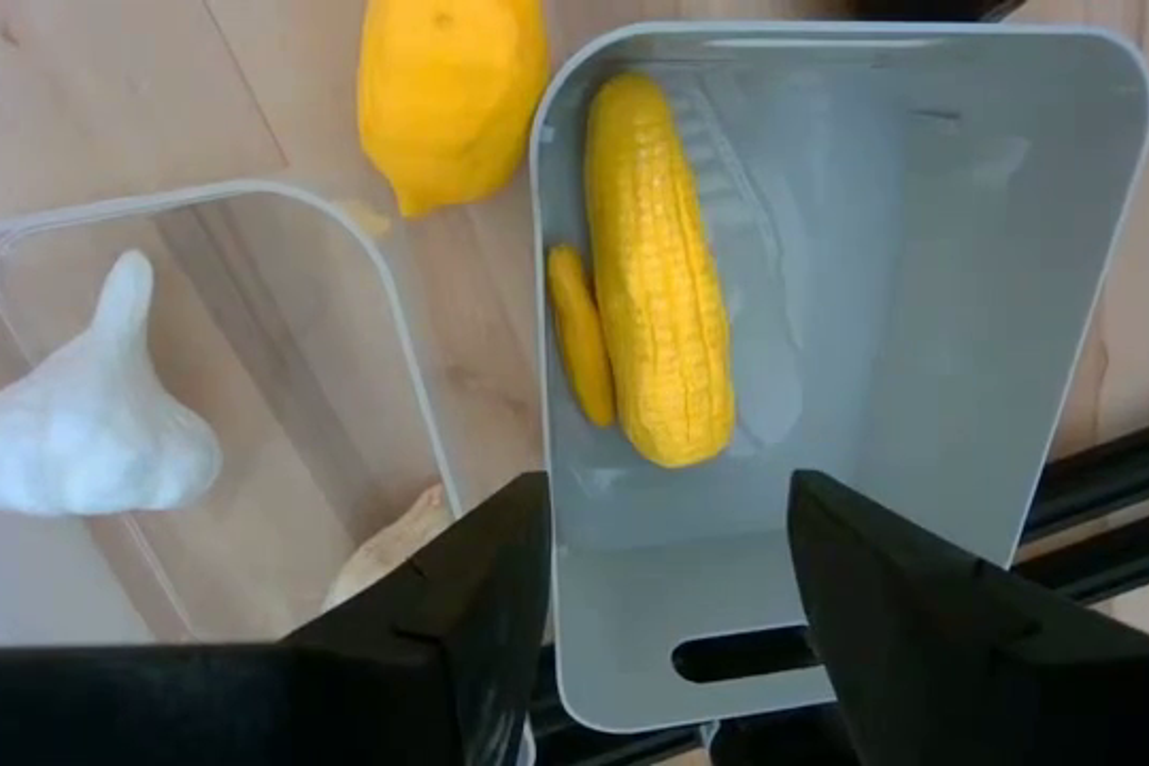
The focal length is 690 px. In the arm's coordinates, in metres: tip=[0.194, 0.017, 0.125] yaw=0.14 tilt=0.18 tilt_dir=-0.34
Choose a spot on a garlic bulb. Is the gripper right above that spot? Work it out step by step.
Garlic bulb: at (79, 445)
Going straight down, the gripper lands at: (580, 288)
Offset right in the image: about -0.132 m
Offset up in the image: about -0.022 m
Image right, in the arm's axes = (cos(yaw), sin(yaw)) = (cos(0.14), sin(0.14)) = (0.990, 0.140)
Image up, in the arm's axes = (-sin(yaw), cos(yaw)) = (-0.140, 0.990)
Move = offset right * image right + offset up * image up = -0.132 * (0.990, 0.140) + (-0.022) * (-0.140, 0.990) = (-0.128, -0.040) m
Goal = tip + move = (0.194, 0.017) + (-0.128, -0.040) = (0.066, -0.023) m
Distance to move = sqrt((-0.128)^2 + (-0.040)^2) = 0.134 m
Lined up (within 0.02 m)? 0.134 >= 0.02, so no
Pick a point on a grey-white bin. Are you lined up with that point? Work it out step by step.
Grey-white bin: at (918, 152)
Going straight down, the gripper lands at: (580, 288)
Offset right in the image: about 0.109 m
Offset up in the image: about 0.039 m
Image right, in the arm's axes = (cos(yaw), sin(yaw)) = (cos(0.14), sin(0.14)) = (0.990, 0.140)
Image up, in the arm's axes = (-sin(yaw), cos(yaw)) = (-0.140, 0.990)
Move = offset right * image right + offset up * image up = 0.109 * (0.990, 0.140) + 0.039 * (-0.140, 0.990) = (0.102, 0.054) m
Goal = tip + move = (0.194, 0.017) + (0.102, 0.054) = (0.296, 0.071) m
Distance to move = sqrt(0.102^2 + 0.054^2) = 0.115 m
Lined up (within 0.02 m)? 0.115 >= 0.02, so no
